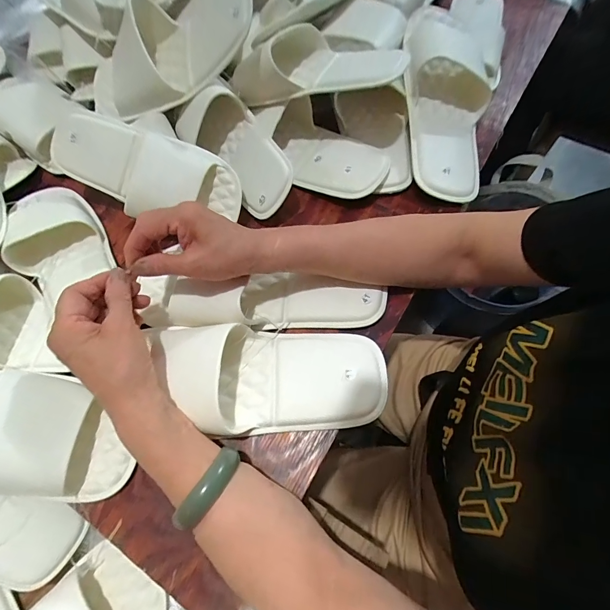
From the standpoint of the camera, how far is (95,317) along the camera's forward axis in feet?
0.99

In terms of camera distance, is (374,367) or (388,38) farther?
(388,38)

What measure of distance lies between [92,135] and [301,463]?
43.3 cm

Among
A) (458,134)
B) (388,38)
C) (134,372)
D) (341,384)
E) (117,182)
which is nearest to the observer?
(134,372)

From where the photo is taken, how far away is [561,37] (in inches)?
25.30

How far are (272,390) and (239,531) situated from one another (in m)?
0.12

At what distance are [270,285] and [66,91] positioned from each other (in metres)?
0.47

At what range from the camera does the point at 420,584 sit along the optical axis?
41.8 centimetres

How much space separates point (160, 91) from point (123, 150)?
82 millimetres

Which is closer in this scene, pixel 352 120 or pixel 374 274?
pixel 374 274

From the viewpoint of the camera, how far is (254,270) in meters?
0.32

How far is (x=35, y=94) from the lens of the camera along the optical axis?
1.660 ft

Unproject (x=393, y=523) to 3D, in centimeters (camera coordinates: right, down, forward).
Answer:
(11.0, 27.1, 43.7)

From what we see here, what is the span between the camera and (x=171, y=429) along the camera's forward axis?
10.68 inches

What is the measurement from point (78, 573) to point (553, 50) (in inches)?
38.88

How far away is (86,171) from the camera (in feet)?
1.38

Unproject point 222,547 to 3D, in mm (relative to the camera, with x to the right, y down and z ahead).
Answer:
(-58, 170, 246)

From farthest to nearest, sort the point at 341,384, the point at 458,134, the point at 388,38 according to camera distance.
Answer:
the point at 388,38, the point at 458,134, the point at 341,384

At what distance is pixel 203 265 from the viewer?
29.3 centimetres

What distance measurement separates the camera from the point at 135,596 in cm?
31.4

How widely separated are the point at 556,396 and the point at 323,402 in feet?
0.60

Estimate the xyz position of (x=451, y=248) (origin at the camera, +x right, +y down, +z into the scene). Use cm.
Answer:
(14.2, -5.4, 34.0)

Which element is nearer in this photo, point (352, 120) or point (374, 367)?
point (374, 367)
